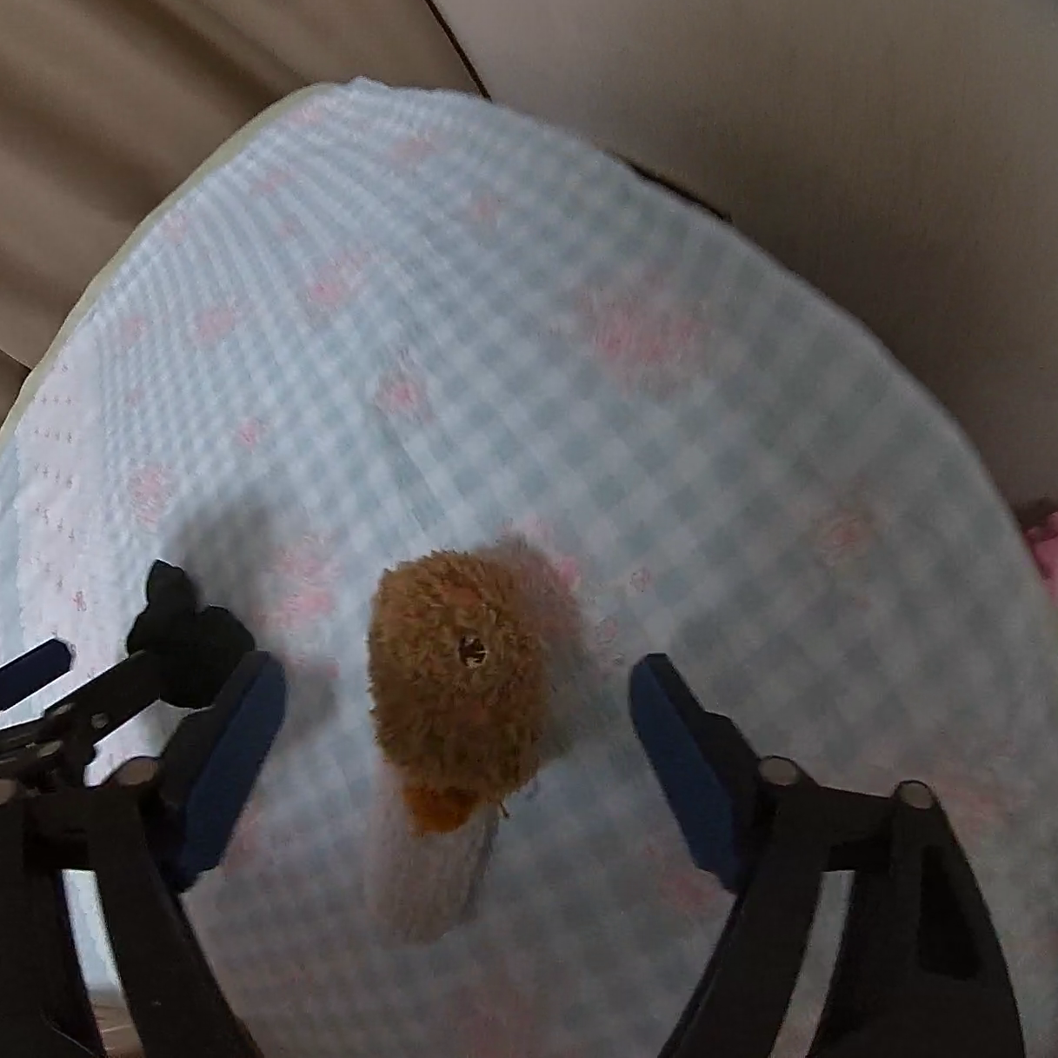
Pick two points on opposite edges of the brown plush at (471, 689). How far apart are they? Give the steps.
Physical size ≈ 4.5 cm
Opposite edges: (372, 697), (546, 683)
Size in the image = √((546 - 372)² + (697 - 683)²) = 175 px
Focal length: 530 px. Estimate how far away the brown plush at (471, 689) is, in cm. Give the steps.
Depth = focal length · physical size / size in the image = 530 · 4.5 / 175 = 13.6 cm
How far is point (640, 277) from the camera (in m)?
0.176
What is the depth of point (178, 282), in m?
0.362
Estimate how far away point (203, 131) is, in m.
0.503
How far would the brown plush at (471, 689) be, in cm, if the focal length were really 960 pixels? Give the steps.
Depth = focal length · physical size / size in the image = 960 · 4.5 / 175 = 24.7 cm
